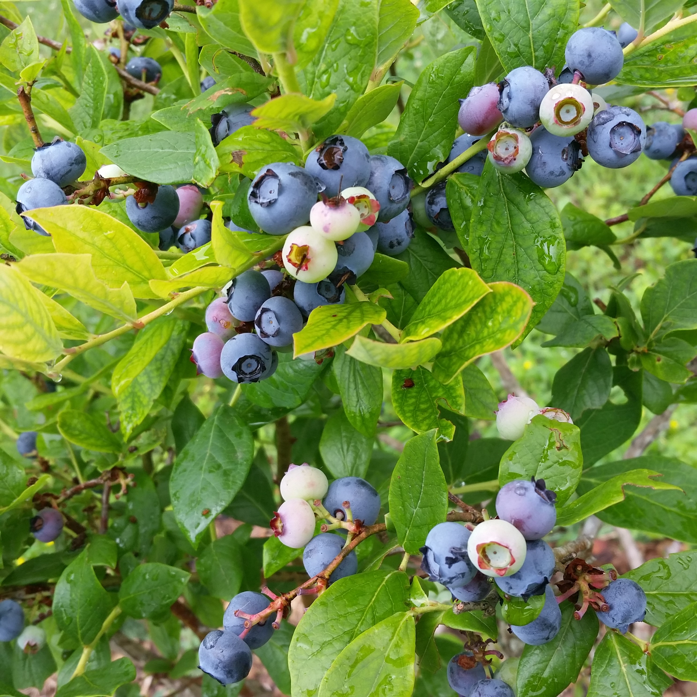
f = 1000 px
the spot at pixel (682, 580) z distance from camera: 0.26 m
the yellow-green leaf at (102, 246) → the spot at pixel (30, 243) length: 0.02 m
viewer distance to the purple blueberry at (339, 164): 0.21 m
